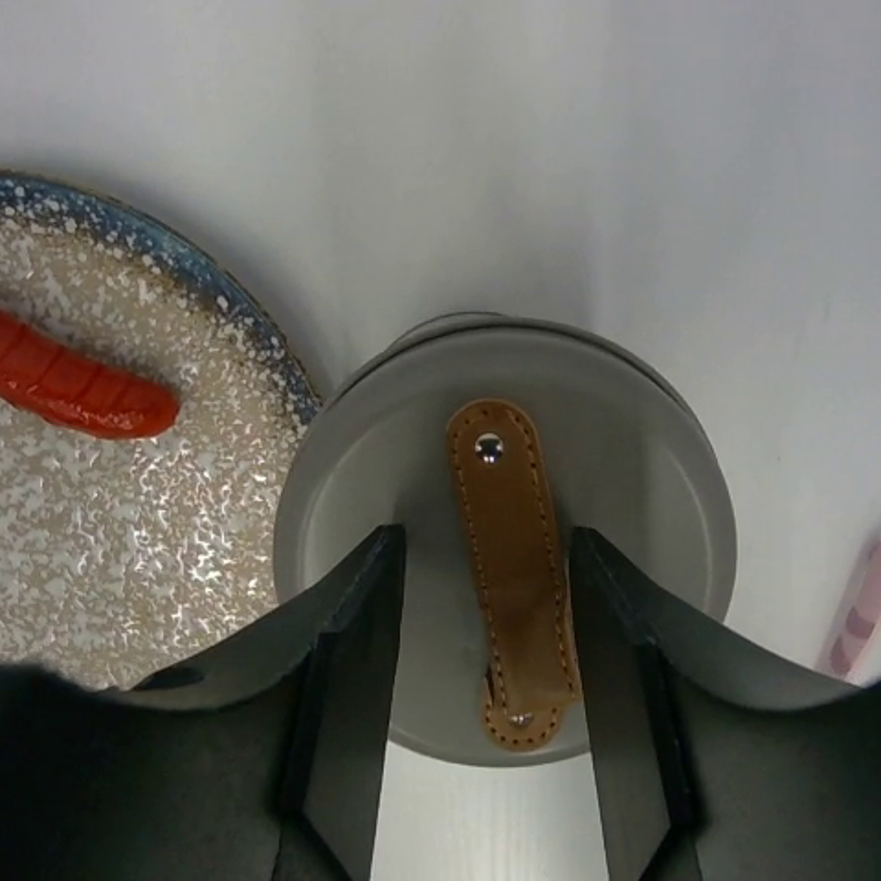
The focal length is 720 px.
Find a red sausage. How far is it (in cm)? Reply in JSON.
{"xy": [43, 377], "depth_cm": 26.8}
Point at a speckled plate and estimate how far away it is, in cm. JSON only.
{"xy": [96, 558], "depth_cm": 31.1}
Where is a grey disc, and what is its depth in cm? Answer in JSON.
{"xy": [635, 476], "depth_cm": 15.5}
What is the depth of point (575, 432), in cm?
14.9
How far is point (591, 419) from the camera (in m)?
0.149
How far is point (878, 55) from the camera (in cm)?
29.5
